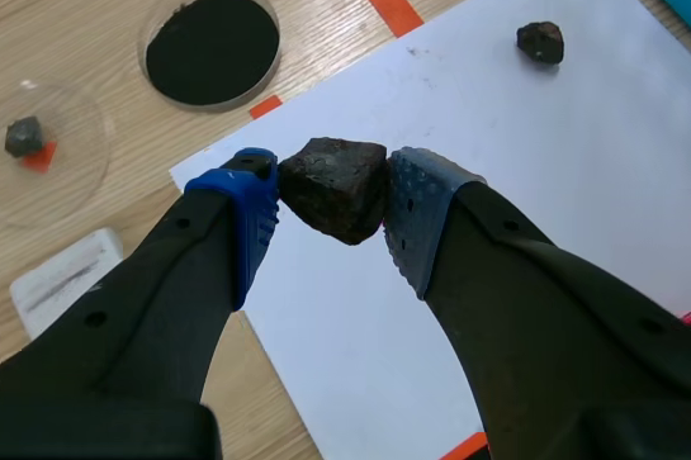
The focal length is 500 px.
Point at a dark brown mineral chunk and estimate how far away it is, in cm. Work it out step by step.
Pixel: (335, 184)
Opposite edges: (279, 185), (385, 196)
Size in pixels = sqrt((385 - 279)**2 + (196 - 185)**2) = 107 px
Real size ~ 3.1 cm
Depth = focal length * real size / size in pixels = 500 * 3.1 / 107 = 14.5 cm
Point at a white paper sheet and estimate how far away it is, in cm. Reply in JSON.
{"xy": [514, 137], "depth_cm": 28.4}
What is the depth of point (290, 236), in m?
0.276
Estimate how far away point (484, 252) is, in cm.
10.1
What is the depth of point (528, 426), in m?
0.088
